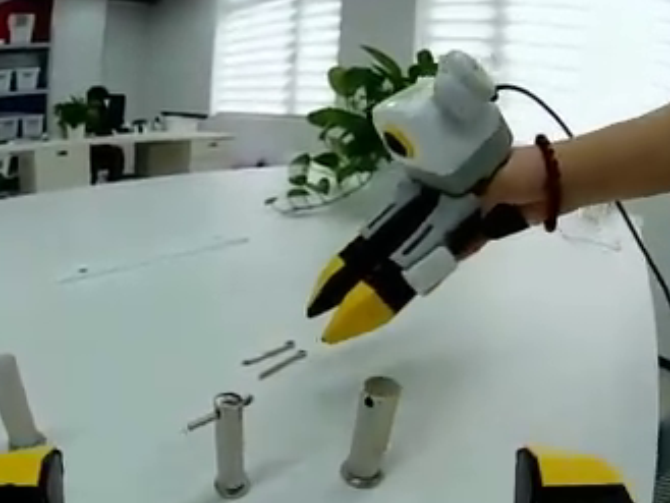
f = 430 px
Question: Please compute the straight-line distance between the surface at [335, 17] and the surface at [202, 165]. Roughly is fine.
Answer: 1.6m.

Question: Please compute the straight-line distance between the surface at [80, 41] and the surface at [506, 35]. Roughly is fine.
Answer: 4.8m.

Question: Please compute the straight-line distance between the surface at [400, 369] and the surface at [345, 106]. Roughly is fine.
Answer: 0.7m.

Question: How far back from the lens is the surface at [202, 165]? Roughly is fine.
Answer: 3.3m.

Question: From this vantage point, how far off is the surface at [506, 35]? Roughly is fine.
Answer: 2.2m.

